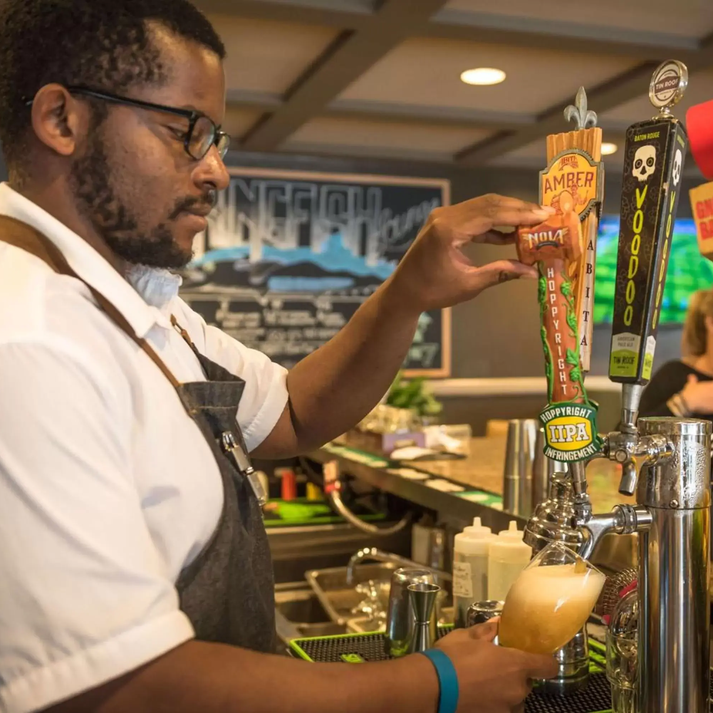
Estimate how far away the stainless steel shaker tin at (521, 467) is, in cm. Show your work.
Endpoints: (522, 419), (515, 515)
Real span ≈ 21.3 cm
Apparent span = √((522 - 515)² + (515 - 419)²) = 96 px
Focal length ≈ 880 px
Distance = focal length × real span / apparent span = 880 × 21.3 / 96 = 195.2 cm
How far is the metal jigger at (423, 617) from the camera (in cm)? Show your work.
Endpoints: (423, 582), (425, 651)
Real span ≈ 10.4 cm
Apparent span = √((425 - 423)² + (651 - 582)²) = 69 px
Distance = focal length × real span / apparent span = 880 × 10.4 / 69 = 132.6 cm
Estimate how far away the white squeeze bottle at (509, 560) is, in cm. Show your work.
Endpoints: (514, 520), (488, 599)
Real span ≈ 12.8 cm
Apparent span = √((514 - 488)² + (599 - 520)²) = 83 px
Distance = focal length × real span / apparent span = 880 × 12.8 / 83 = 135.7 cm
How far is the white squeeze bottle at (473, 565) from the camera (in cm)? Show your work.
Endpoints: (476, 516), (462, 626)
Real span ≈ 18.0 cm
Apparent span = √((476 - 462)² + (626 - 516)²) = 111 px
Distance = focal length × real span / apparent span = 880 × 18.0 / 111 = 142.7 cm
